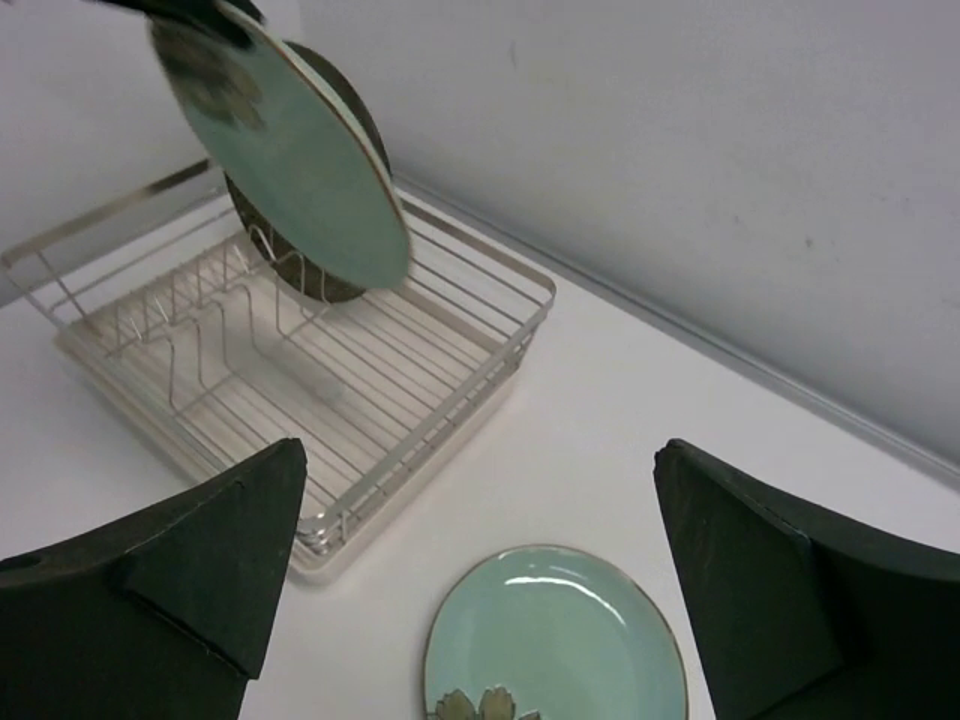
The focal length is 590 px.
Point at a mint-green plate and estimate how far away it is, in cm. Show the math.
Position in the image: (545, 623)
Edges: (431, 633), (671, 633)
Size in pixels = 671 − 431 = 240 px
Real size ≈ 18.8 cm
Distance from the camera = focal length × real size ÷ size in pixels = 590 × 18.8 ÷ 240 = 46.2 cm
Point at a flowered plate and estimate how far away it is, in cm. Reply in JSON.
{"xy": [272, 120], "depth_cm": 34.0}
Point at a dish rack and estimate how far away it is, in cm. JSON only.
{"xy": [221, 360], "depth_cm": 59.5}
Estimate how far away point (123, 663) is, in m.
0.074
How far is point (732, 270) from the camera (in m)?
0.690
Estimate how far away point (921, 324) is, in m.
0.596
